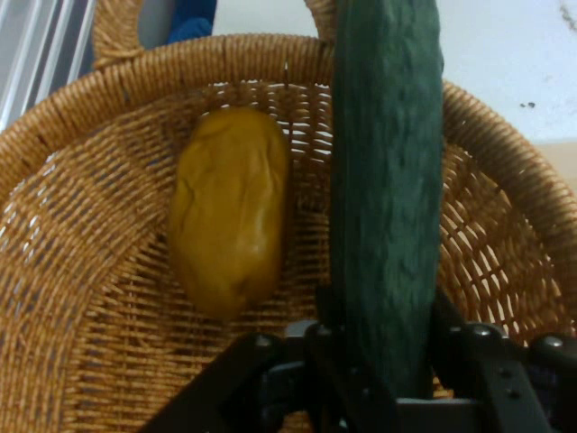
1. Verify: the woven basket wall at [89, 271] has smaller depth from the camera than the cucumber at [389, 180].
no
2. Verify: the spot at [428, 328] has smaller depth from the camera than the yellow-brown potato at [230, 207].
yes
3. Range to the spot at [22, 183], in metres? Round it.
The camera sees the spot at [22, 183] at a depth of 0.24 m.
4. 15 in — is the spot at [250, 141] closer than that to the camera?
yes
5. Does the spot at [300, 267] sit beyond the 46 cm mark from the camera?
no
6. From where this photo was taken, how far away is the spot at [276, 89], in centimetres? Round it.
The spot at [276, 89] sits 24 cm from the camera.
